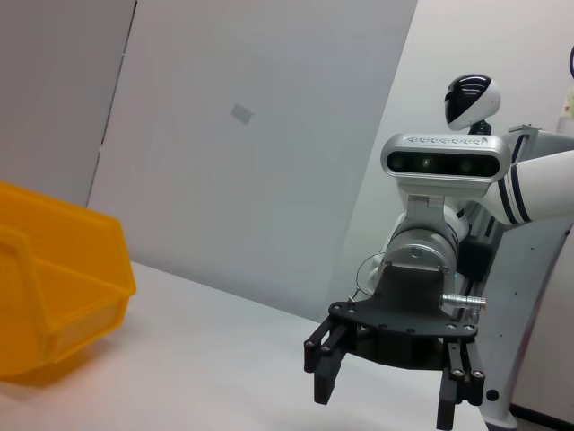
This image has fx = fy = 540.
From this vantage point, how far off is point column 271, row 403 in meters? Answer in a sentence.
Relative to the camera, point column 271, row 403 sits at a depth of 0.51 m.
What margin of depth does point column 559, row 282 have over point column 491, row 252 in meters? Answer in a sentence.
The depth gap between point column 491, row 252 and the farther point column 559, row 282 is 0.78 m.
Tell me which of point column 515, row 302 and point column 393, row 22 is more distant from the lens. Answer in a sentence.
Between point column 515, row 302 and point column 393, row 22, the object deeper in the scene is point column 515, row 302.
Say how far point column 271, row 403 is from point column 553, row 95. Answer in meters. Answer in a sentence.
Point column 271, row 403 and point column 553, row 95 sit about 2.44 m from each other.
